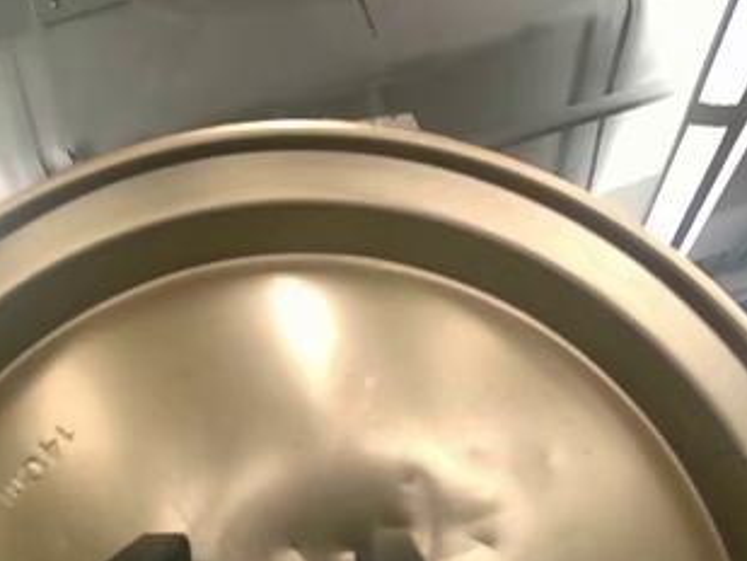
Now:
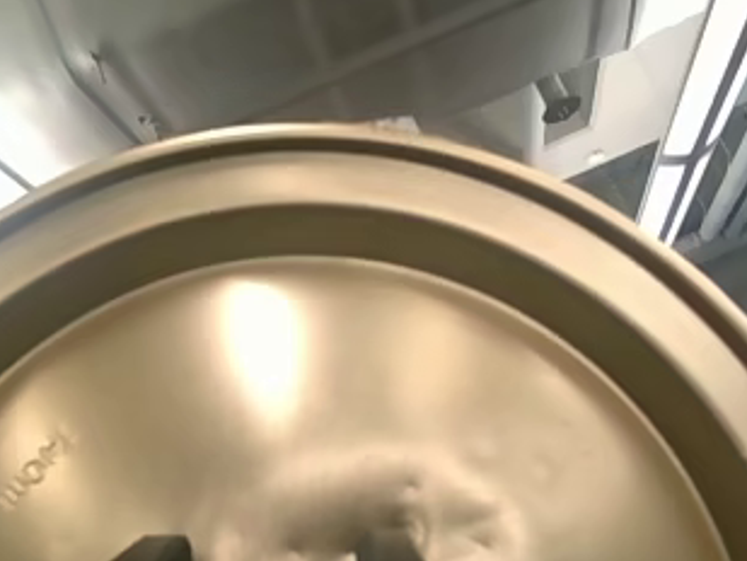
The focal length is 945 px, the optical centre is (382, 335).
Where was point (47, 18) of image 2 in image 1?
[28, 113]
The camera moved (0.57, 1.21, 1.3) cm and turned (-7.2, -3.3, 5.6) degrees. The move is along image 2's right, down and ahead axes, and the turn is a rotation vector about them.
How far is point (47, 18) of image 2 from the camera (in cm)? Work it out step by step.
Same point in image 1: (28, 113)
Lens distortion: small
With the camera's turn undone = (28, 113) rotated by (7.2, 3.3, -5.6) degrees = (51, 24)
Disparity in y = 24 - 18 = 6 px, too small to triangulate
Depth by eye ≈ 200.4 cm
